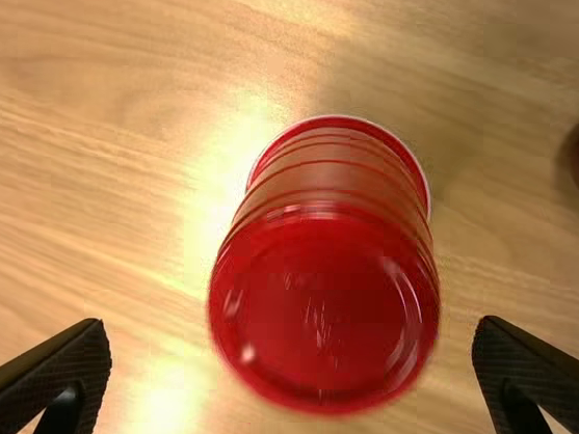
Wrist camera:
Point (133, 70) sits deeper in the scene than point (67, 431), by 134 millimetres.
Measured from the camera, the farther of point (184, 381) and point (534, 138) is point (184, 381).
Between point (418, 26) and point (541, 300), the nearer to the camera turns out to be point (418, 26).
The distance from the camera to point (177, 295) comes out to 243 millimetres.
From point (534, 138) to point (67, 431) it is 209 millimetres.
